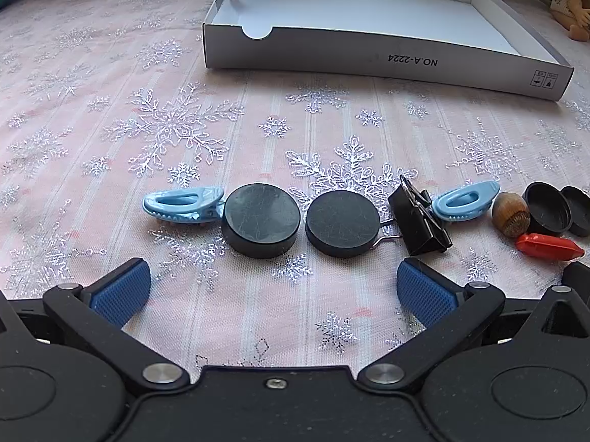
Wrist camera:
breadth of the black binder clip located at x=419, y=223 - 17 mm
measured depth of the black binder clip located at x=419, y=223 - 158 mm
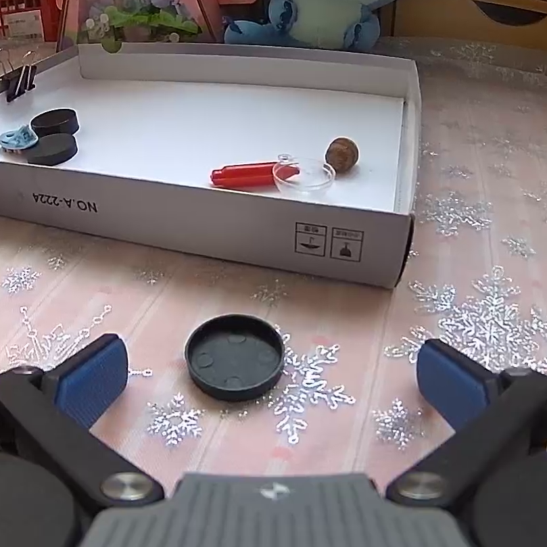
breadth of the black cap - 34 mm
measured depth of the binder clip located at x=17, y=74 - 353 mm
